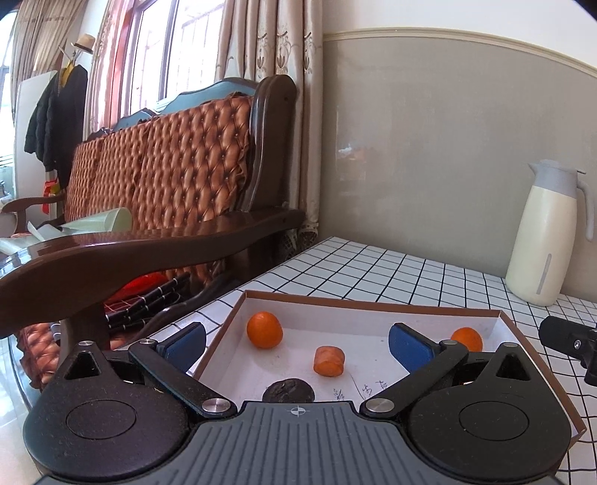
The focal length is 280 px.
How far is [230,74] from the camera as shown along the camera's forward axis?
654mm

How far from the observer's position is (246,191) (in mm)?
587

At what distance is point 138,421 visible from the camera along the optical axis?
0.048 meters

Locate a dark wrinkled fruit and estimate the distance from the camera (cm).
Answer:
(288, 390), 20.0 cm

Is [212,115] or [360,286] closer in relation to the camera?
[360,286]

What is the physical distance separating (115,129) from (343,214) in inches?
44.62

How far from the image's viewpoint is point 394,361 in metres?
0.273

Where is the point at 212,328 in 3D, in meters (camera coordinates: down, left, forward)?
(0.084, 0.102, 0.315)

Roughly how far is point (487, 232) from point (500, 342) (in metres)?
0.343

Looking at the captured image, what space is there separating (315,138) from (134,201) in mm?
605

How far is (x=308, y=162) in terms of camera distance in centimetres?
65.6

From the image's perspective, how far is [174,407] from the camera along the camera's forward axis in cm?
5.6

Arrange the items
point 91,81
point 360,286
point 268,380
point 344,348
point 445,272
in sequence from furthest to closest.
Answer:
1. point 91,81
2. point 445,272
3. point 360,286
4. point 344,348
5. point 268,380

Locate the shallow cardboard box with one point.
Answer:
(373,310)

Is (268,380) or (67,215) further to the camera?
(67,215)

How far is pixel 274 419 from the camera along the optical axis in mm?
56

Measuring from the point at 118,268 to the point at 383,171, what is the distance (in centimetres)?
57.4

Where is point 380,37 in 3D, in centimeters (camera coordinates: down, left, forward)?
(-54.2, -20.0, 50.5)

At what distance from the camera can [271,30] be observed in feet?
1.837
